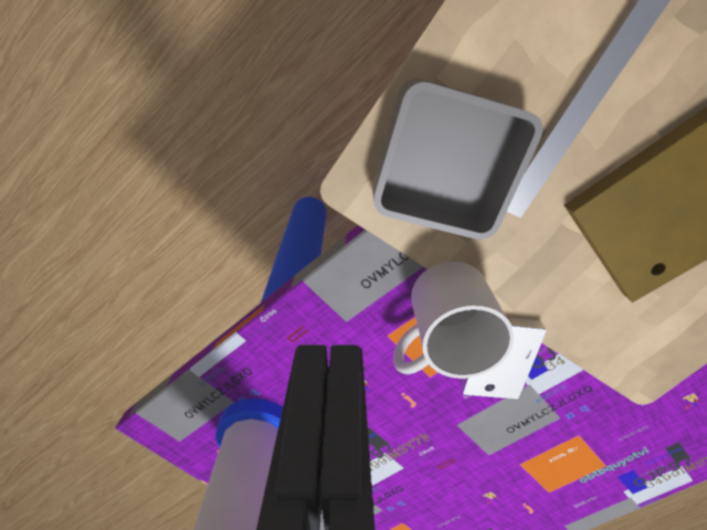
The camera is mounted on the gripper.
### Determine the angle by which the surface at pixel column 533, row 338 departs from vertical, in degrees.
Approximately 90 deg

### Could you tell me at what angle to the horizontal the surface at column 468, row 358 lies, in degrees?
Approximately 90 deg

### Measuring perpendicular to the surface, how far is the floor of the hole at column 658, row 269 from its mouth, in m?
Approximately 0.012 m

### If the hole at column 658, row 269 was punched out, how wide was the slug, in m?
Approximately 0.013 m

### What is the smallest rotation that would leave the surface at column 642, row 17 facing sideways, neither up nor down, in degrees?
Approximately 90 deg

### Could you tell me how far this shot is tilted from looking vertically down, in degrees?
Approximately 28 deg

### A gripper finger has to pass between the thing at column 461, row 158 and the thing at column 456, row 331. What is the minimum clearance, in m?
Approximately 0.039 m

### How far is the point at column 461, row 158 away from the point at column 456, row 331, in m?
Approximately 0.168 m

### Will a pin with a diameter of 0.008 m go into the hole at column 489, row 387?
Yes

